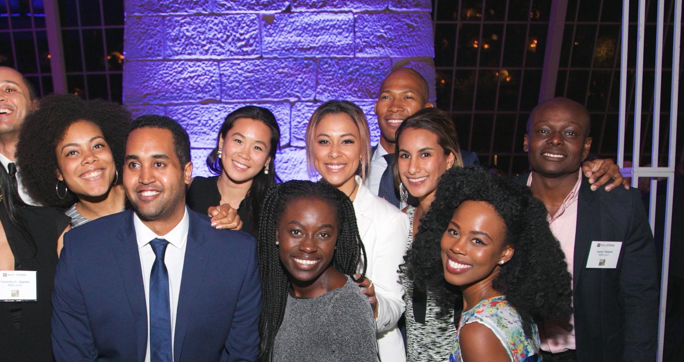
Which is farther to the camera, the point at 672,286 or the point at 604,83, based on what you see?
the point at 604,83

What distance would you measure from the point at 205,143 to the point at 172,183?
1666mm

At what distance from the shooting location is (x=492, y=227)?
1.94 meters

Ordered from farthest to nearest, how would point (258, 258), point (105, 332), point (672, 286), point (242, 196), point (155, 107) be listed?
point (672, 286) → point (155, 107) → point (242, 196) → point (258, 258) → point (105, 332)

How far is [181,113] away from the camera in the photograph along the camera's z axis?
143 inches

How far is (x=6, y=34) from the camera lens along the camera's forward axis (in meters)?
10.7

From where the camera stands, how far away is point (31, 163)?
2692mm

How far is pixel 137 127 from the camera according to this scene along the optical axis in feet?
7.02

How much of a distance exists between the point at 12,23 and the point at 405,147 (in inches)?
415

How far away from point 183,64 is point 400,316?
212cm

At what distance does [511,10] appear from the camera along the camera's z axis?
39.5 ft

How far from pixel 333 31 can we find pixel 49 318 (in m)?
2.45

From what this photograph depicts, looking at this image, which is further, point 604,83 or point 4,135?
point 604,83

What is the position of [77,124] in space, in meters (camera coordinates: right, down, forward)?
(-1.09, -0.24, 2.38)

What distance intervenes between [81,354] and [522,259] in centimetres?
149

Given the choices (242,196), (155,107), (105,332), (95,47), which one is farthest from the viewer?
(95,47)

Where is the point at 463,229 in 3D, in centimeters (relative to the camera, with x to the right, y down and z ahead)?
(37, 16, 195)

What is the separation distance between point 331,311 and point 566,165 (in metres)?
1.28

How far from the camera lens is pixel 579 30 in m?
12.4

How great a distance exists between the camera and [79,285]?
1.90 m

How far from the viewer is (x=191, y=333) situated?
77.3 inches

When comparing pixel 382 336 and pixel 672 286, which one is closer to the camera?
pixel 382 336

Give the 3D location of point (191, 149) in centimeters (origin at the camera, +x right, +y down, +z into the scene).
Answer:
(-95, -20, 373)
